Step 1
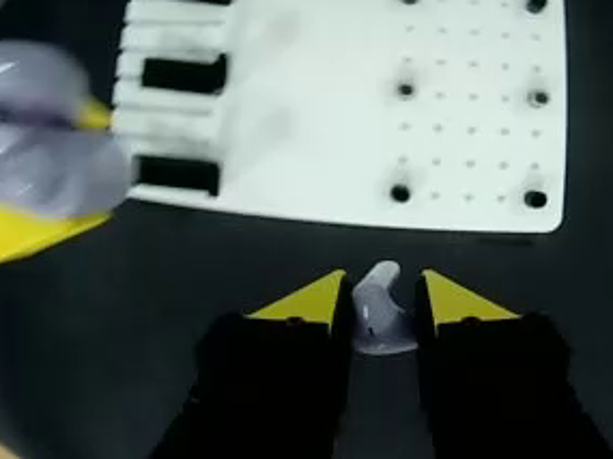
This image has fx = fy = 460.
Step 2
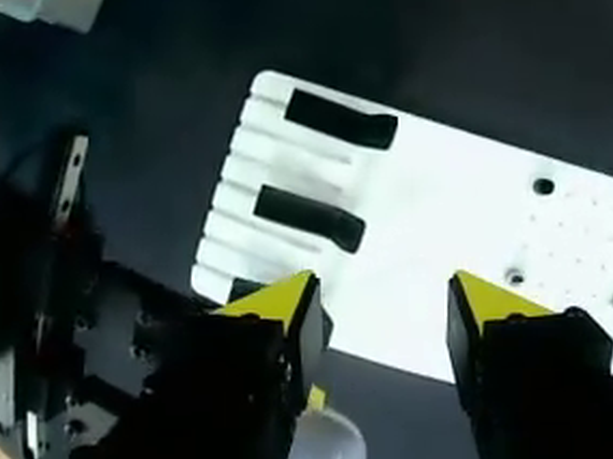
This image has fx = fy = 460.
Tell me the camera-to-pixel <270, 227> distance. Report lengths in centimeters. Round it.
Roughly 30 centimetres

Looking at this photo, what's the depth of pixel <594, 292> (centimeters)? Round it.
Roughly 26 centimetres

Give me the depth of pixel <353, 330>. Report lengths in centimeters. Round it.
Roughly 29 centimetres

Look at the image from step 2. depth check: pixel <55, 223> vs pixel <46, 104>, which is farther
Pixel <46, 104>

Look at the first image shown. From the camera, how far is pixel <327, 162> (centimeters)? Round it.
Roughly 27 centimetres

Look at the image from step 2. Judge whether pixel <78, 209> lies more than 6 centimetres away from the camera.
Yes

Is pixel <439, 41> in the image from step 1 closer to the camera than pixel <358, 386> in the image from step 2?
Yes

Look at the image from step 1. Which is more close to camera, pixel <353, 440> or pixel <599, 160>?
Pixel <599, 160>

